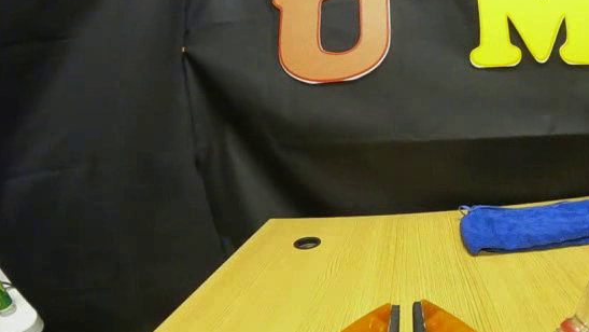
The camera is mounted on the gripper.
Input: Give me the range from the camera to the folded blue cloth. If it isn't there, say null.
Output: Estimated at 451 mm.
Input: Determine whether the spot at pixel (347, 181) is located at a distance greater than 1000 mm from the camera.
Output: no
